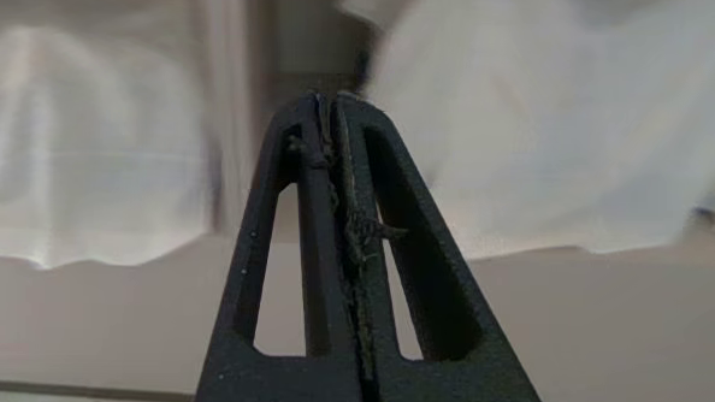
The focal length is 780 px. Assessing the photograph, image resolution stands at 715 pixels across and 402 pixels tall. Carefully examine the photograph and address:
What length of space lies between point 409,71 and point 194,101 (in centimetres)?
25.2

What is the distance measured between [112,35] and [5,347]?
51.6 cm

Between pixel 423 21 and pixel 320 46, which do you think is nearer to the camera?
pixel 423 21

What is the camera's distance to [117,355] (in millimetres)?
1106

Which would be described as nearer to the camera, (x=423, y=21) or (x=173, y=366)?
(x=423, y=21)

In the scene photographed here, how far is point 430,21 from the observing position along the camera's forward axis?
2.688 ft

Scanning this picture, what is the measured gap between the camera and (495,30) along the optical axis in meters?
0.831

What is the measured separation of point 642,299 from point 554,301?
10.2 centimetres

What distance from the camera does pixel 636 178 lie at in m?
0.916

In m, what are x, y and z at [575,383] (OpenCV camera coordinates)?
(0.296, 0.249, 1.134)

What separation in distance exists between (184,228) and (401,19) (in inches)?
13.70

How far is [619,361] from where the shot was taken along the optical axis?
3.585 ft

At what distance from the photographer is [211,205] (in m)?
0.929

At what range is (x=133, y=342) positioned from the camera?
107.9 cm

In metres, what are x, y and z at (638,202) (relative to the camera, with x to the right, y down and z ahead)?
(0.315, 0.000, 0.933)

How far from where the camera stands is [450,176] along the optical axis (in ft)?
3.038

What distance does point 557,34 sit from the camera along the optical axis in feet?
2.734

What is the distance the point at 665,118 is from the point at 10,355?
92.6 centimetres

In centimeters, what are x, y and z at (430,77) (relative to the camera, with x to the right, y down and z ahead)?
(7.6, -13.5, 85.9)

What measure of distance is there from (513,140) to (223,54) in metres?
0.350
